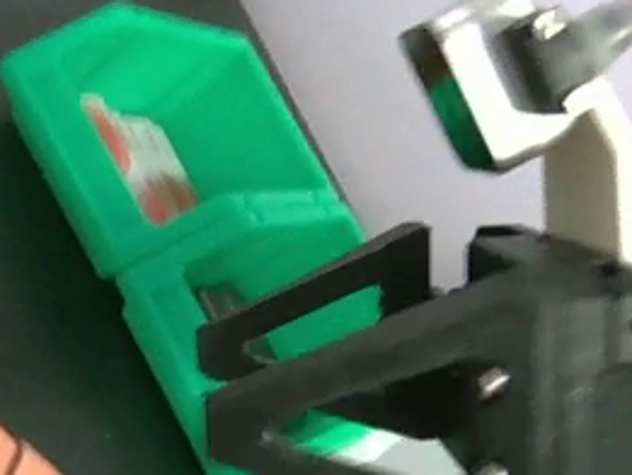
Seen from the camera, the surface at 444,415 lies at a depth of 28.7 cm.
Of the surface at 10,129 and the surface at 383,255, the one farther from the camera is the surface at 10,129.
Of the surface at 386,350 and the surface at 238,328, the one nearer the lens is the surface at 386,350.
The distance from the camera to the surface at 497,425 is 20.7 cm.
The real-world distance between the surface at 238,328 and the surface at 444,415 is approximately 6.7 cm.
